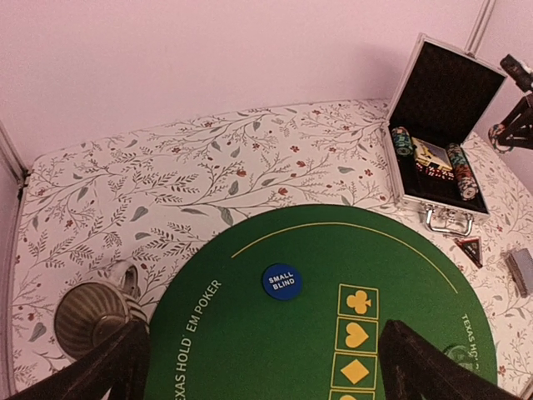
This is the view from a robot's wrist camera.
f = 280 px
In the pointing direction, the distance still to close between the jaws and the blue disc at [281, 278] is 20.3 cm.
From the lens, the cup at [95, 308] is about 25.9 cm away.
Relative to the gripper, the cup at [95, 308] is on the left.
Aligning the TCP with the blue disc at [281, 278] requires a shift to the right.
